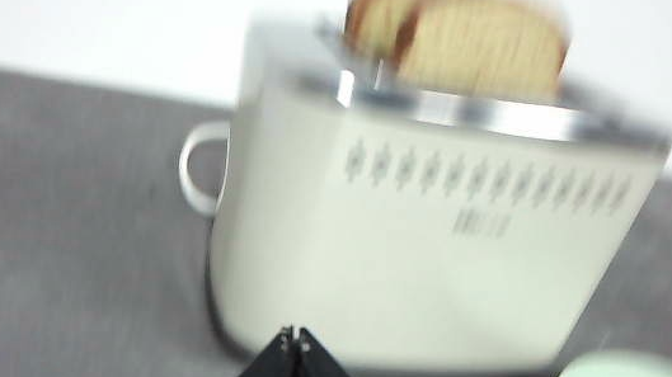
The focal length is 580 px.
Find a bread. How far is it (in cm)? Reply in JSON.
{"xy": [474, 41], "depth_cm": 31.8}
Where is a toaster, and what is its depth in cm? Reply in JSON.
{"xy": [423, 243], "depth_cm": 31.4}
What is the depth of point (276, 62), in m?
0.288
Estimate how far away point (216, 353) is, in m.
0.370
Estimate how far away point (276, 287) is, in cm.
32.4
